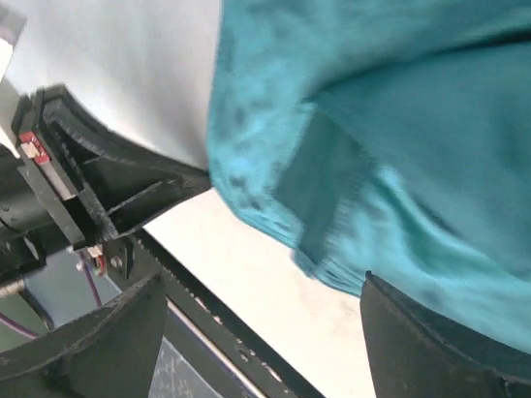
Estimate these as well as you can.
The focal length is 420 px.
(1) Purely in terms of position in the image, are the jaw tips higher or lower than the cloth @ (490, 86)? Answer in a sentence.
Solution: In the image, the jaw tips appear lower than the cloth @ (490, 86).
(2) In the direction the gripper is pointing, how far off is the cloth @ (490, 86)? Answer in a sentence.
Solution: For the fingertips to be even with the cloth @ (490, 86), the arm must advance 7.4 centimetres.
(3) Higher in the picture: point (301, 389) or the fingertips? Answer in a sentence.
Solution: In the picture, the fingertips appear higher than point (301, 389).
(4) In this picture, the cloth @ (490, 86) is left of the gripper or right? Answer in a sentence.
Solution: To reach the cloth @ (490, 86), the hand has to go right.
